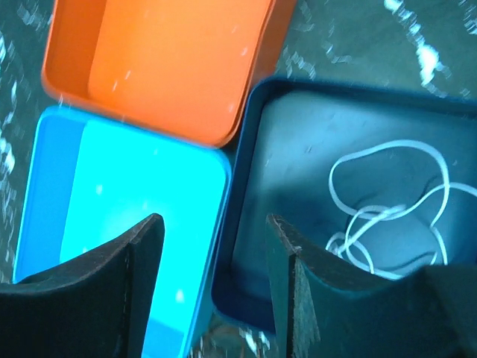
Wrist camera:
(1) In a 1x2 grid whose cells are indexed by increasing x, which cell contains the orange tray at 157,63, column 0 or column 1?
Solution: column 0
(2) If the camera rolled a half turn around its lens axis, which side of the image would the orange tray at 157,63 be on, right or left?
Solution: right
